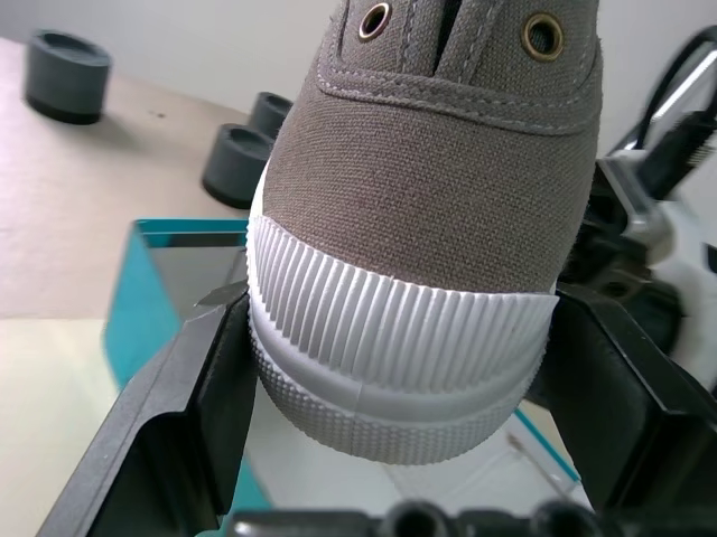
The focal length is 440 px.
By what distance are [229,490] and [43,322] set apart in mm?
208

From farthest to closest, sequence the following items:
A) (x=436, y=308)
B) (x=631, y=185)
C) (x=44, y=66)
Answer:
1. (x=44, y=66)
2. (x=631, y=185)
3. (x=436, y=308)

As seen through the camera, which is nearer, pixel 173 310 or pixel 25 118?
pixel 173 310

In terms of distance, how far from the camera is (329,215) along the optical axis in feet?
0.227

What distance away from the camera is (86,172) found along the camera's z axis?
325 millimetres

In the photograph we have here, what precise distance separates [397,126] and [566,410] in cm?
6.0

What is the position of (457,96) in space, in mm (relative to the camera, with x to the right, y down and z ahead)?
(15, -26, 66)

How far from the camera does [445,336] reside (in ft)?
0.206

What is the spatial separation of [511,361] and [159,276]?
0.519ft

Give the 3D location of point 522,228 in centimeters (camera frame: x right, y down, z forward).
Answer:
(2.5, -0.6, 6.7)

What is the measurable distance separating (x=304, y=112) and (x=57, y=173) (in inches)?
12.16

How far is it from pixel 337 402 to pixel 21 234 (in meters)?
0.273

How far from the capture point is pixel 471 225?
65 millimetres

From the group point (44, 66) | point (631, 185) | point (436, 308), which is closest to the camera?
point (436, 308)

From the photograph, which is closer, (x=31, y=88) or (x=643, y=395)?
(x=643, y=395)

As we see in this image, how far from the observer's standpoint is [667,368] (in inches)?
2.60

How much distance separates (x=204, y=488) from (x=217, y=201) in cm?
33.3

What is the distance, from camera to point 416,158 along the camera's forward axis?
0.217ft

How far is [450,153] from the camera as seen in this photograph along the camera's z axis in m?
0.066

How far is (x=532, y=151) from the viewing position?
68 millimetres

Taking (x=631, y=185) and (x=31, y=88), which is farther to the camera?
(x=31, y=88)

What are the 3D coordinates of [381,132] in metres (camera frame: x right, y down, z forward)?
(0.004, -0.021, 0.069)

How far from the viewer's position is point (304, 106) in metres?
0.080
